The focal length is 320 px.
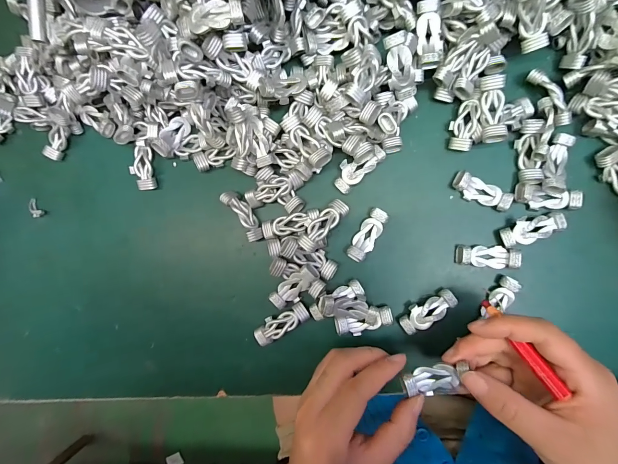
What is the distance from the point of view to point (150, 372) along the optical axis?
0.886 feet

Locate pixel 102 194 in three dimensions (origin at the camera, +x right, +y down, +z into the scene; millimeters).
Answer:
(-178, -32, 276)

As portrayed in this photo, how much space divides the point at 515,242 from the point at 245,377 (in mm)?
228

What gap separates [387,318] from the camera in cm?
23.9

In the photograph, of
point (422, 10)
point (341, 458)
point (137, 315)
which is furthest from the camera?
point (137, 315)

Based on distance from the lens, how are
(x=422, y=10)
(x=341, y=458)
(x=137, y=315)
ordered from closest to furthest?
(x=341, y=458) < (x=422, y=10) < (x=137, y=315)

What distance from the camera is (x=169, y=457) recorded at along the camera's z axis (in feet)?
3.248

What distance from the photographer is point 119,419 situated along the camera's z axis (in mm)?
985

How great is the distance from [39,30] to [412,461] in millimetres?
455

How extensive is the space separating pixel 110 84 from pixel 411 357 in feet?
0.991

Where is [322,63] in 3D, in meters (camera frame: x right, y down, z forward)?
(0.010, -0.124, 0.237)

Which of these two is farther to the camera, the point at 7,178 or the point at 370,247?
the point at 7,178

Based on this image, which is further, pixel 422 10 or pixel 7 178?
pixel 7 178

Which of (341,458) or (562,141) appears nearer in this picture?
(341,458)

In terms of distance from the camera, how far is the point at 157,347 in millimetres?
271

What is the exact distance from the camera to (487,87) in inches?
8.67

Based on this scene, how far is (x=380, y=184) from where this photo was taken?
9.81 inches

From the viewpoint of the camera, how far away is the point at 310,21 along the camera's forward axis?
231 mm

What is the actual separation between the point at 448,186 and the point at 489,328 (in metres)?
0.107

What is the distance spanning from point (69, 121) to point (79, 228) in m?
0.090

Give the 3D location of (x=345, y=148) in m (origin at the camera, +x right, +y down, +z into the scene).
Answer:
(0.026, -0.060, 0.229)

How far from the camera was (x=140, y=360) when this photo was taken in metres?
0.272

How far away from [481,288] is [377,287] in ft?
0.250
